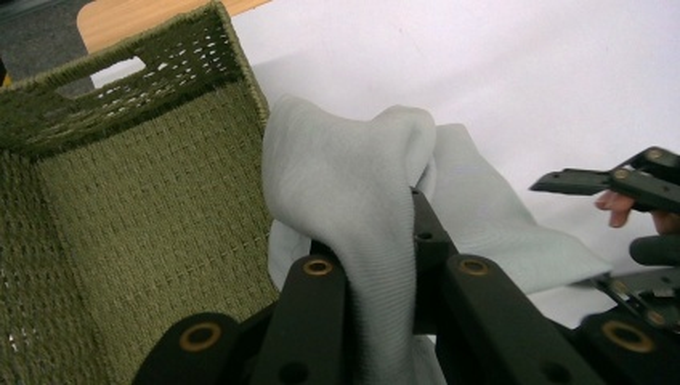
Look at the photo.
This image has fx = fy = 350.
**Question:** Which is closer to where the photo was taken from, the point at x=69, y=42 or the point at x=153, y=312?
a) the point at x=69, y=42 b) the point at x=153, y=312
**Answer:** b

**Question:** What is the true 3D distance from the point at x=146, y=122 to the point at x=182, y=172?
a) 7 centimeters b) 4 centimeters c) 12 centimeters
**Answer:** a

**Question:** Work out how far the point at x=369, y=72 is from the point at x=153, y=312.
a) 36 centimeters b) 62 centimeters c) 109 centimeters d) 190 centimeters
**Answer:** a

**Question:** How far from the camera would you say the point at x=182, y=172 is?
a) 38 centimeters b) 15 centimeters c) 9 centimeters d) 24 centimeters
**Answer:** a

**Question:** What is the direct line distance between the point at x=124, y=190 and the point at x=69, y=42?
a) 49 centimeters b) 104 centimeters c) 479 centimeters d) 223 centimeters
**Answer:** b

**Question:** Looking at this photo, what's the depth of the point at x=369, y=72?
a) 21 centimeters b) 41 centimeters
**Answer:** b

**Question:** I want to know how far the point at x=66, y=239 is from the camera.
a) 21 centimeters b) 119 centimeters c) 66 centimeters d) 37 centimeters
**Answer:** d

